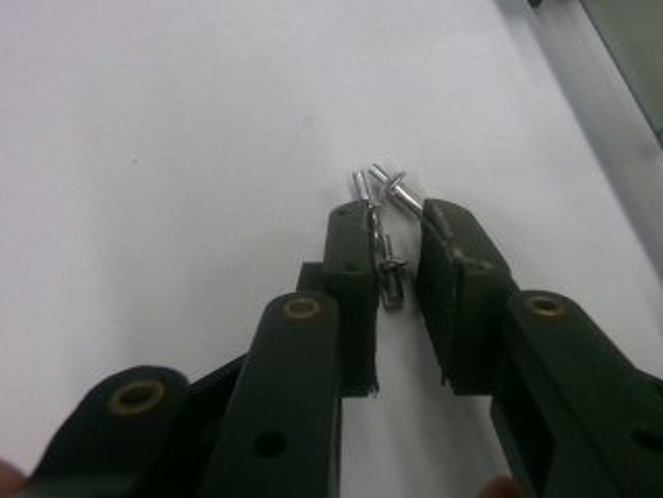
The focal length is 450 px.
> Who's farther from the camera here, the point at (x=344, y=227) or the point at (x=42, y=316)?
the point at (x=42, y=316)
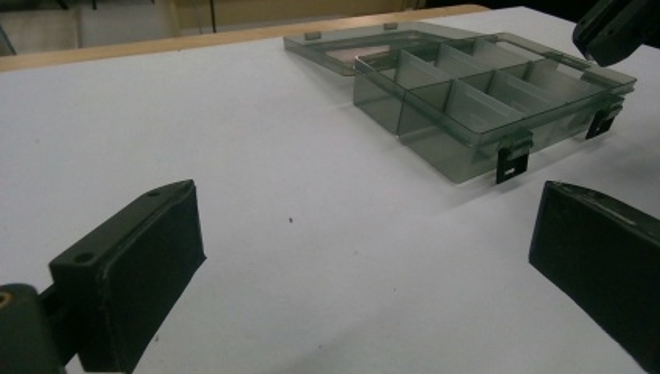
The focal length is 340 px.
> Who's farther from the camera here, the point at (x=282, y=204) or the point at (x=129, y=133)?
the point at (x=129, y=133)
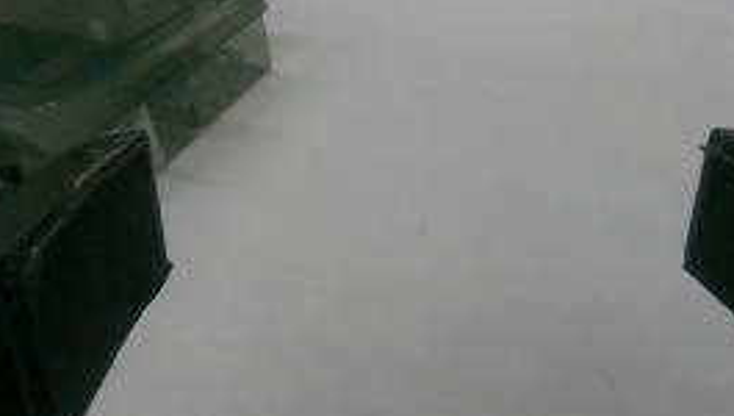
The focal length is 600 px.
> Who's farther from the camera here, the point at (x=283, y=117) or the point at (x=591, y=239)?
the point at (x=283, y=117)
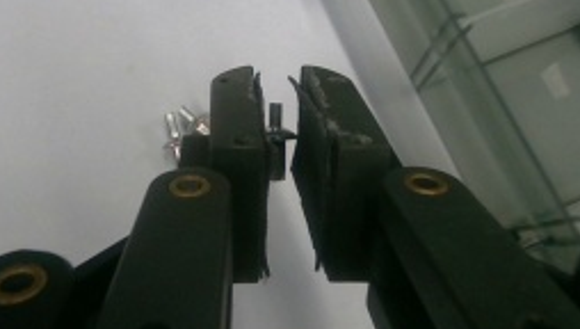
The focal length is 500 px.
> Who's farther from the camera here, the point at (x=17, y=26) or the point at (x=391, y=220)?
the point at (x=17, y=26)
